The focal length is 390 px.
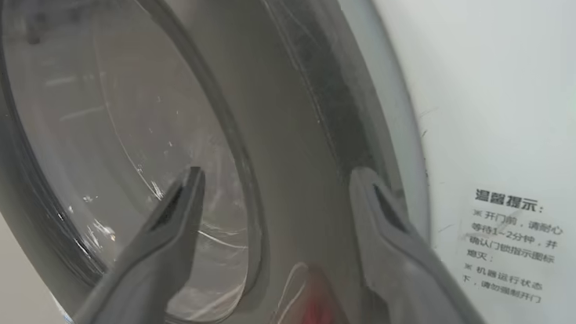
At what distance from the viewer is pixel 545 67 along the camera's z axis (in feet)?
0.384

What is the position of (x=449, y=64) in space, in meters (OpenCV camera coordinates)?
(0.055, -0.033, 0.130)

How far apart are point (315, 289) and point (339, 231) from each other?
0.034 meters

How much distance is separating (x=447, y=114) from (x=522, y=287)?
7.2 cm

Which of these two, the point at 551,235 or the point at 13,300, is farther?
the point at 13,300

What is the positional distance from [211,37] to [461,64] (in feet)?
0.278

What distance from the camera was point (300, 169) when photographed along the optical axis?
131mm

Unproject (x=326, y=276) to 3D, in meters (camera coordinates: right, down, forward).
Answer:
(0.014, 0.041, 0.144)

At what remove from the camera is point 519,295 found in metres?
0.153

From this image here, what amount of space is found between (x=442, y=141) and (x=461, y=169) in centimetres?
1.2

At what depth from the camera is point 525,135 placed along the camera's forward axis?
128 millimetres

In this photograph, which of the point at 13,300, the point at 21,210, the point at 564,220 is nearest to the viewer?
the point at 564,220

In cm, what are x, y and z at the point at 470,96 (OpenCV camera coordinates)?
(6.2, -2.2, 13.1)

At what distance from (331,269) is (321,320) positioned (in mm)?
26

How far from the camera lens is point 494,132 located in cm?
13.2

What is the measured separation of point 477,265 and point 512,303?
0.018m

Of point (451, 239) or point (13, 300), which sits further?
point (13, 300)

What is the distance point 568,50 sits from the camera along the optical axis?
0.368 ft

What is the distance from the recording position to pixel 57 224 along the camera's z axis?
360 mm

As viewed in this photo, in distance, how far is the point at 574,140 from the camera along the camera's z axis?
0.400 feet

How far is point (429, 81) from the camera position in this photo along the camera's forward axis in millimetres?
136

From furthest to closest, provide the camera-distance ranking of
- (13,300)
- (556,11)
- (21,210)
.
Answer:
(13,300)
(21,210)
(556,11)
